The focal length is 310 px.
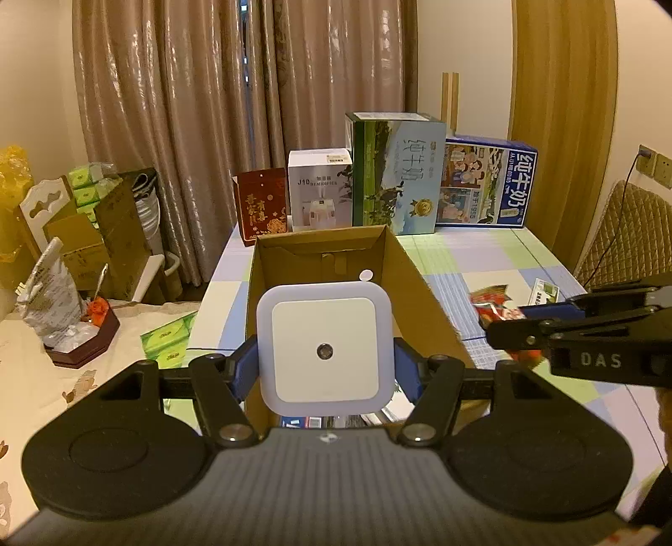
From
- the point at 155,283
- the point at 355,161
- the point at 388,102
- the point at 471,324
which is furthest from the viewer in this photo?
the point at 388,102

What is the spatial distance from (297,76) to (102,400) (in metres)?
1.539

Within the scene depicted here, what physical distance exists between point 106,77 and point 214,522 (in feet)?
6.376

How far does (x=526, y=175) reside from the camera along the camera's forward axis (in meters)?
0.665

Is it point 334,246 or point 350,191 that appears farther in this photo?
point 350,191

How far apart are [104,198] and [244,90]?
800 millimetres

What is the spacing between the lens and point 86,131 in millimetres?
1248

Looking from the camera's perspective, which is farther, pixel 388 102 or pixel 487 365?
pixel 388 102

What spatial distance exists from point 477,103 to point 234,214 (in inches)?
52.02

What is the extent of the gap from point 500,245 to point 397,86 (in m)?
1.058

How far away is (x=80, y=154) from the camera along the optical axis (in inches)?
52.23

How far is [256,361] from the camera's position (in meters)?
0.123

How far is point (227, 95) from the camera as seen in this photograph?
129.9 cm

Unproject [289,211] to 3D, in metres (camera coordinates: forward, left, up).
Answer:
(0.701, 0.089, 0.124)

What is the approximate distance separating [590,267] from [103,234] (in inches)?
67.40

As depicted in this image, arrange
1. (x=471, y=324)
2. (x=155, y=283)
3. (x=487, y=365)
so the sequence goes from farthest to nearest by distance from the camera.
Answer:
(x=155, y=283)
(x=471, y=324)
(x=487, y=365)

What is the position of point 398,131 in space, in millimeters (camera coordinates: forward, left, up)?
(581, -142, 272)

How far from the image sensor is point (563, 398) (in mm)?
60

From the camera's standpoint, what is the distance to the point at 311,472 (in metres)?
0.049

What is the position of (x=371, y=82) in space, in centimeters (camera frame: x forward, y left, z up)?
(135.2, -21.3, 90.9)

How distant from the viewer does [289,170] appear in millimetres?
616

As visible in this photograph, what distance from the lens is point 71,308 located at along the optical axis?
77.7 centimetres

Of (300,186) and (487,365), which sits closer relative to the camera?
(487,365)
